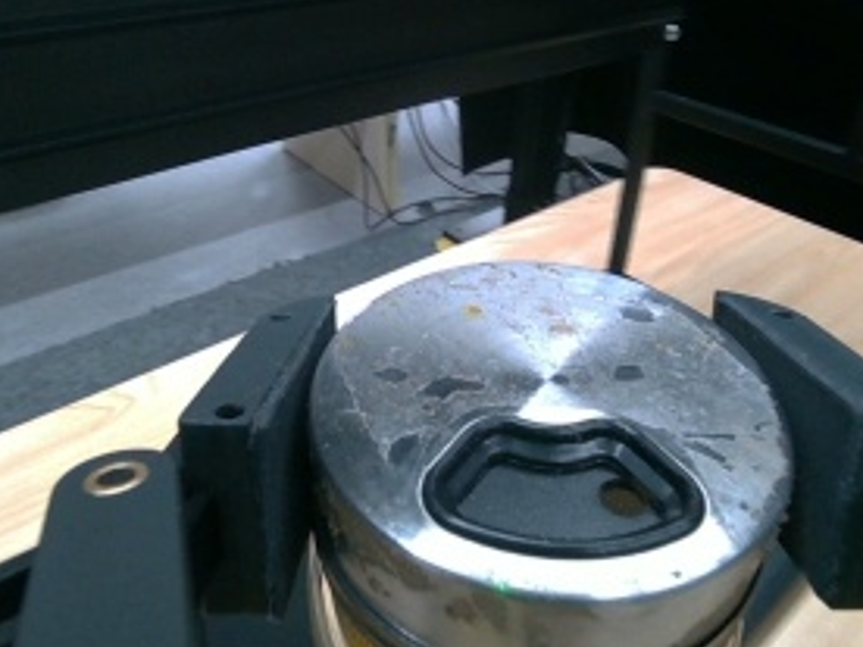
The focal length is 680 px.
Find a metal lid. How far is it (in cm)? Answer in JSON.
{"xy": [548, 432], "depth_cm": 7.4}
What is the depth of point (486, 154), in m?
1.679
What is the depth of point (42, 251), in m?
1.866
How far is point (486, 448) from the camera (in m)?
0.073
